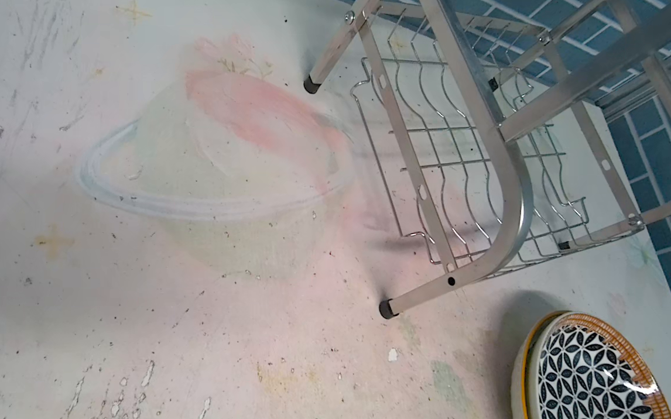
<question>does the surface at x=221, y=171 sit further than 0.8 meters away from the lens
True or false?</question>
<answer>False</answer>
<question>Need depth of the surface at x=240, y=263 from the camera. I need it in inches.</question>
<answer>11.9 inches</answer>
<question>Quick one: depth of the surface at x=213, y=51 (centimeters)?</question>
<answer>37.0 centimeters</answer>
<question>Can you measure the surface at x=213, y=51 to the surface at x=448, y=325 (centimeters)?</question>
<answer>33.3 centimeters</answer>
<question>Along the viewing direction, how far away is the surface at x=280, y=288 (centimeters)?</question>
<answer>31.3 centimeters</answer>
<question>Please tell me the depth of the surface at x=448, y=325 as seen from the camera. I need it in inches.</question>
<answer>15.9 inches</answer>
